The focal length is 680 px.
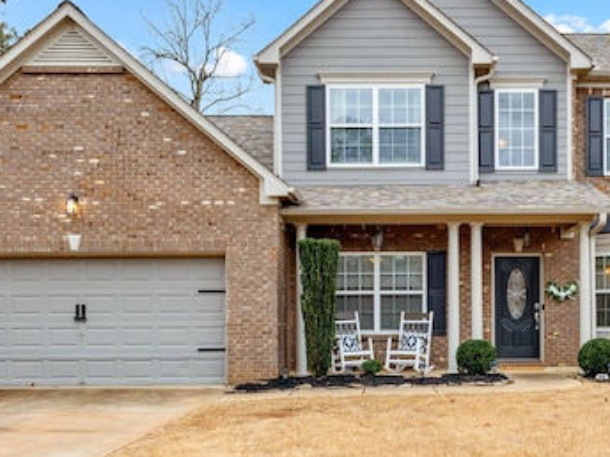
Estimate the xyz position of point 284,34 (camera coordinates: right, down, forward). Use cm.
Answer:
(-35, -357, 1290)

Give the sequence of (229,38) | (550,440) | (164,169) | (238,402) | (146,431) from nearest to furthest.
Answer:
(550,440), (146,431), (238,402), (164,169), (229,38)

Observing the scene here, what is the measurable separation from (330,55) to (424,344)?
5711 mm

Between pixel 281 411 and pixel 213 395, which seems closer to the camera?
pixel 281 411

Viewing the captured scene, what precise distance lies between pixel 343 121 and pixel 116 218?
15.0ft

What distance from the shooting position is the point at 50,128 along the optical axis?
11336 mm

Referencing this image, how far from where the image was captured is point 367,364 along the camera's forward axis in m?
11.3

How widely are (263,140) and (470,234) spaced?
4.93 meters

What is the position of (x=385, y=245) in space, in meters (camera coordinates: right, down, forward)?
(1.57, 0.33, 13.05)

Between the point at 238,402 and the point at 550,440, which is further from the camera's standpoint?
the point at 238,402

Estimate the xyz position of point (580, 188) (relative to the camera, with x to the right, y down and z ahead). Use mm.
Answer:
(5215, -755, 12569)

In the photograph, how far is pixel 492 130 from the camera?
43.4ft

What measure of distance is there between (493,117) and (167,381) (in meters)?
7.83

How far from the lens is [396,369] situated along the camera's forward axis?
40.8 feet

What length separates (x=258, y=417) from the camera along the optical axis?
26.2ft

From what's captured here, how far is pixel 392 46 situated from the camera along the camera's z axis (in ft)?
42.8

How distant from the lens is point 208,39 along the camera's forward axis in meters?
26.3

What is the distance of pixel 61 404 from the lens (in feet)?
31.0

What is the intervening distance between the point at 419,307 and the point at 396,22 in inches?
214

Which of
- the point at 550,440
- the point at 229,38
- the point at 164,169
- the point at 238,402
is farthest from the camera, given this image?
the point at 229,38

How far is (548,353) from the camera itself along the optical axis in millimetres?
12871

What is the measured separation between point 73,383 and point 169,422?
13.4 ft

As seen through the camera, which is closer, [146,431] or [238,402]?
[146,431]
